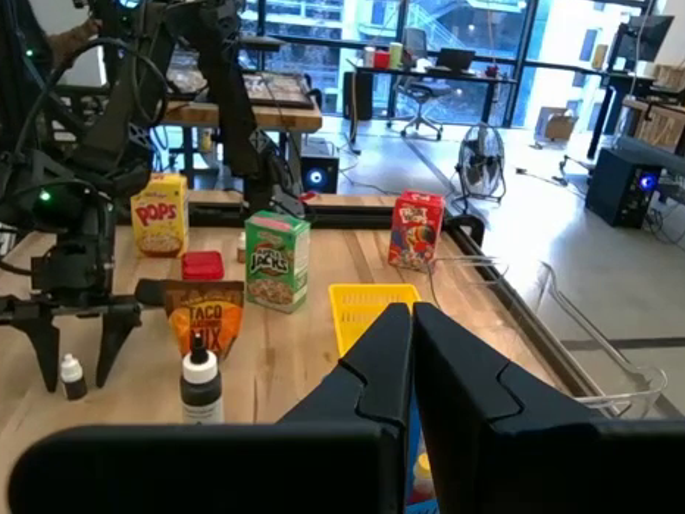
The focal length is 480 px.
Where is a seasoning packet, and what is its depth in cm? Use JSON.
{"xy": [203, 301], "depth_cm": 48.6}
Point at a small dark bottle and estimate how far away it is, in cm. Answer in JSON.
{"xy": [203, 404], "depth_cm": 40.3}
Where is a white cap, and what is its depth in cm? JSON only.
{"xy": [72, 373], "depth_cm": 46.0}
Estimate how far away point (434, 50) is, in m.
4.095
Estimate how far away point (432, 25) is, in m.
4.128
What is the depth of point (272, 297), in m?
0.634
